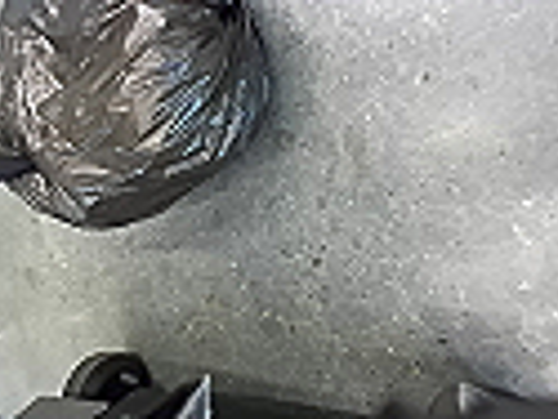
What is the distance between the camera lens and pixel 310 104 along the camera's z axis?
0.45m

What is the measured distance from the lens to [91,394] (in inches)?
25.21

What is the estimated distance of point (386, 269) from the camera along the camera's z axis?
44.3 cm

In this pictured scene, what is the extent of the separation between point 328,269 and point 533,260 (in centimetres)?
21.0

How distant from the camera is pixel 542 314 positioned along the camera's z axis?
1.207 ft

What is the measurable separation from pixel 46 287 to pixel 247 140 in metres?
0.69

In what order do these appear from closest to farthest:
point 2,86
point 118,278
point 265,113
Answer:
point 2,86
point 265,113
point 118,278

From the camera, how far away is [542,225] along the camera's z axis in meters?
0.35

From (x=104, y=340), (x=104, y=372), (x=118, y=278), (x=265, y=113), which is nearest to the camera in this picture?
(x=265, y=113)

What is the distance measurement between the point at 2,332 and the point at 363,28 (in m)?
1.15

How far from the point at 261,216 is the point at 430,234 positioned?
0.688 feet

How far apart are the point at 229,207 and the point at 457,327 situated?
1.013 ft

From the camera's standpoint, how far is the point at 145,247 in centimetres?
66.1

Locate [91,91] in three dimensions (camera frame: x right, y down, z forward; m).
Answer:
(-0.160, -0.102, 0.346)

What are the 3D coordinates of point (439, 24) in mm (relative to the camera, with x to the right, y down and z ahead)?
(147, -170, 368)

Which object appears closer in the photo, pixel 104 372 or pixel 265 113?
pixel 265 113

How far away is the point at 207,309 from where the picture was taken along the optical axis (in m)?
0.61

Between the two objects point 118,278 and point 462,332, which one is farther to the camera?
point 118,278

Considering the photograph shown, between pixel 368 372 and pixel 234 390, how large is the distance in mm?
234

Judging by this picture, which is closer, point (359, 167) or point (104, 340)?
point (359, 167)

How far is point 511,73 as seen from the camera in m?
0.35

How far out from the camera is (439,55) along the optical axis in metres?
0.37

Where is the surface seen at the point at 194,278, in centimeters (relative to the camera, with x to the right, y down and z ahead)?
(-12.8, 10.5, 61.3)
